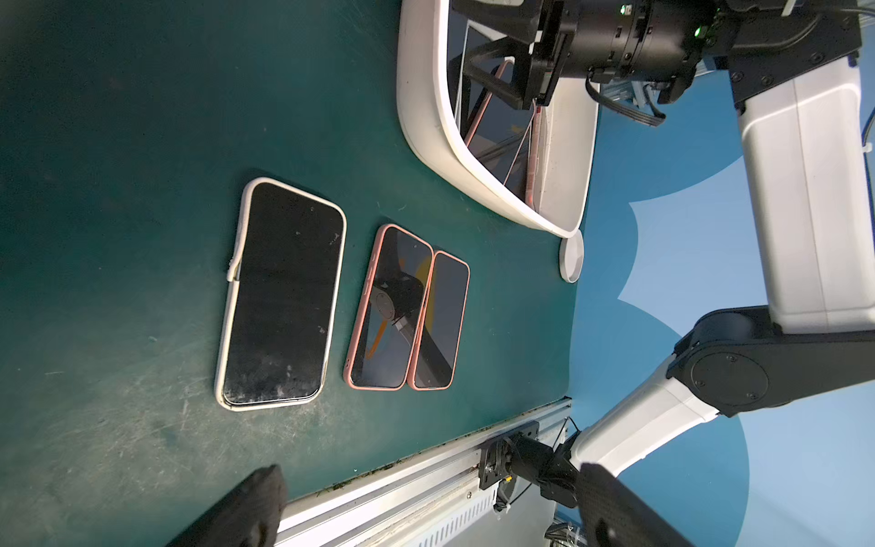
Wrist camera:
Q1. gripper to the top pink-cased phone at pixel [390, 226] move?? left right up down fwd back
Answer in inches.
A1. 1.6 inches to the left, 0.3 inches up and 8.7 inches forward from the fingertips.

